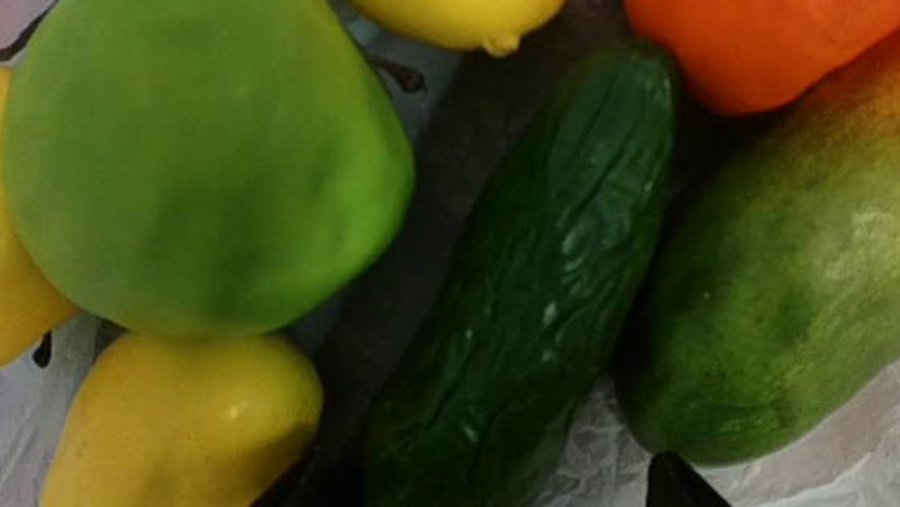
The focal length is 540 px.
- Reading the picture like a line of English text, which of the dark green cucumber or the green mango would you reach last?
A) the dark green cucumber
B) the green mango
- B) the green mango
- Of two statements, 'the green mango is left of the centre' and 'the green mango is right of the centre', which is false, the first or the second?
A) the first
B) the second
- A) the first
